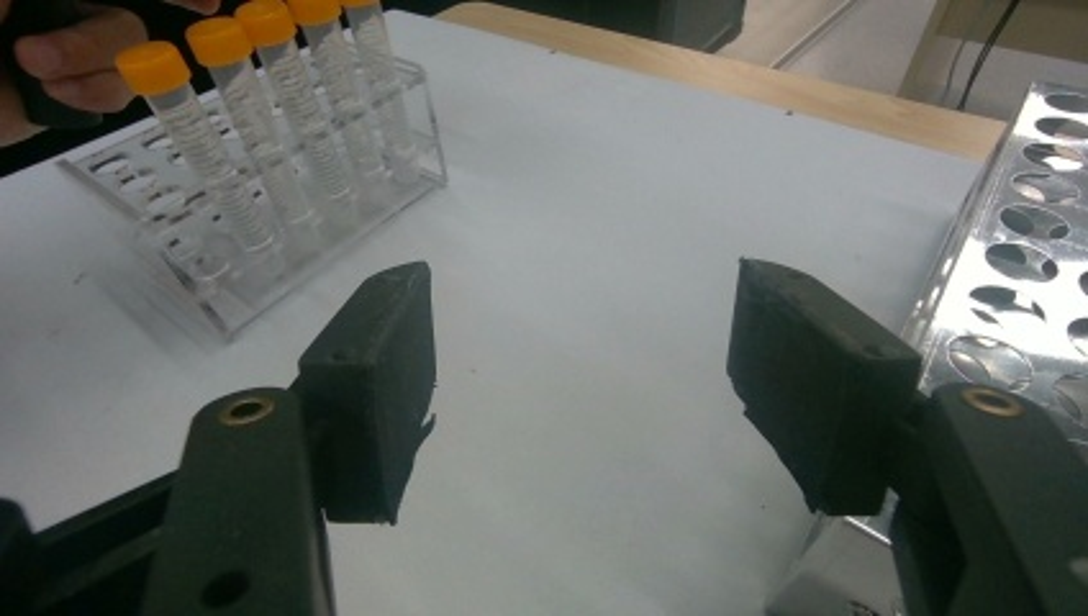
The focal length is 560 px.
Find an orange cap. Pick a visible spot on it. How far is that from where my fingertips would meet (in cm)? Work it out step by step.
Where the fingertips would meet: at (587, 340), depth ≈ 11.2 cm
Orange cap: at (152, 68), depth ≈ 19.7 cm
Forward = object depth - fingertip depth = 19.7 - 11.2 = 8.5 cm
Right of the fingertips ≈ -14.8 cm
Down from the fingertips ≈ -9.2 cm
Total distance = √(forward² + right² + down²) = √(8.5² + (-14.8)² + (-9.2)²) = 19.4 cm
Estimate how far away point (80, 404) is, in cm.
24.5
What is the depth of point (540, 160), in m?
0.354
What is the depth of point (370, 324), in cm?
8.1
